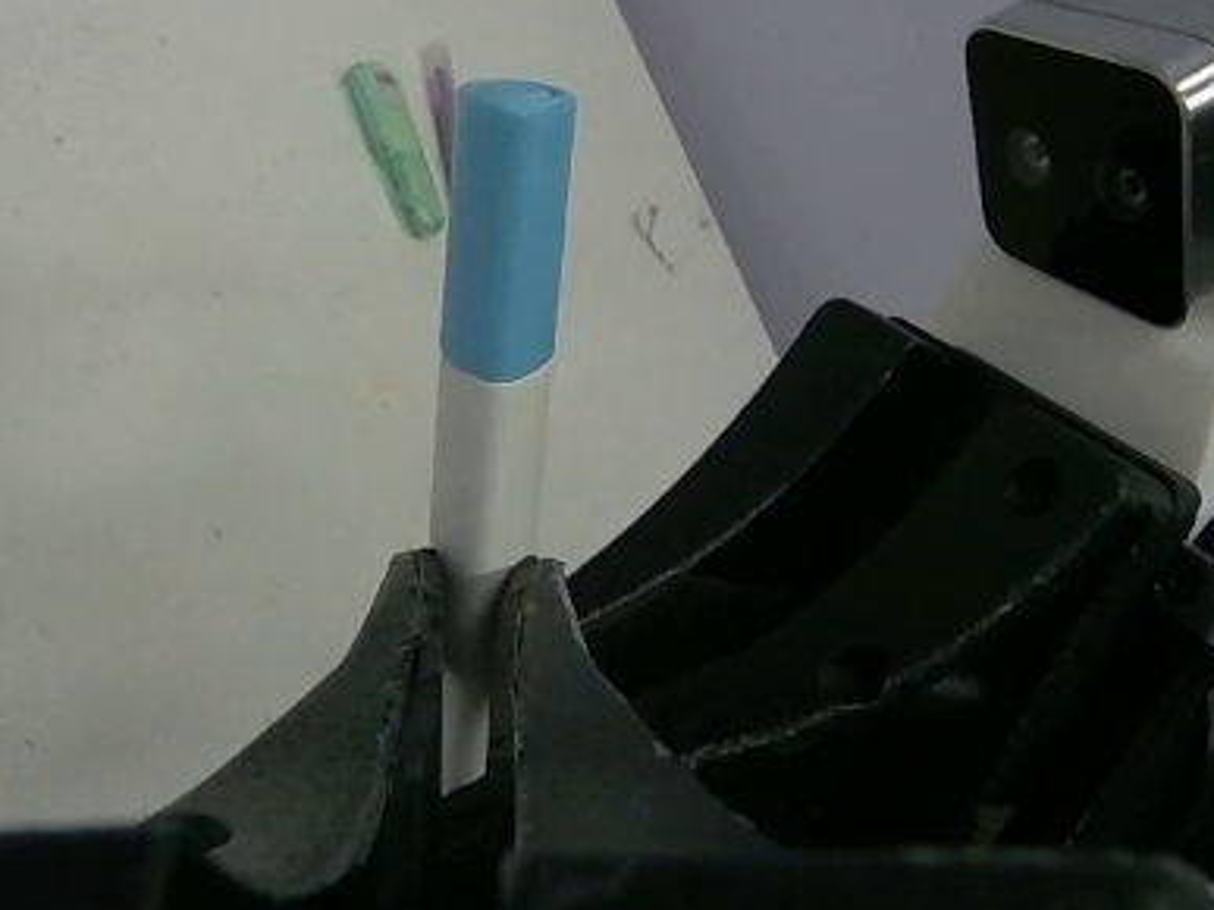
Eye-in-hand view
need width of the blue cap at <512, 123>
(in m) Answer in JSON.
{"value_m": 0.011}
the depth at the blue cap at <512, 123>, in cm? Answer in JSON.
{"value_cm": 11.9}
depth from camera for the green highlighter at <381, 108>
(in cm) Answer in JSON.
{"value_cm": 55.9}
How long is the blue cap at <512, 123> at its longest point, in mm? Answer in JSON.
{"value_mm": 30}
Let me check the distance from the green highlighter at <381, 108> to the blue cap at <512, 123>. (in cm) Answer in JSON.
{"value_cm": 45.9}
